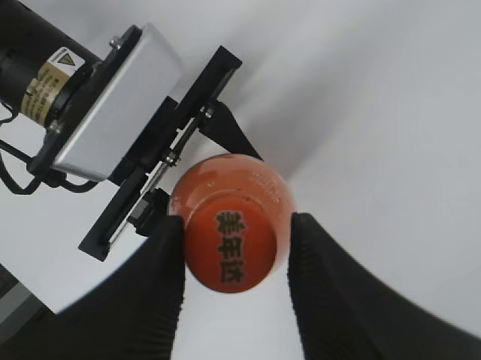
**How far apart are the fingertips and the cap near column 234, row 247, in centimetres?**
0.6 centimetres.

